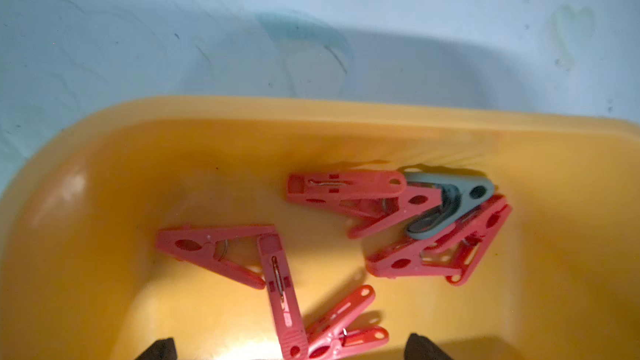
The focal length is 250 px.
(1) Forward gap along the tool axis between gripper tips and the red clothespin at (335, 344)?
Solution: Approx. 2.5 cm
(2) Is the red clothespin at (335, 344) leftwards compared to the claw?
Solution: No
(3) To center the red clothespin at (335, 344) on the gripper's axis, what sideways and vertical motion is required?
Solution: Right: 2.5 cm, down: 3.9 cm
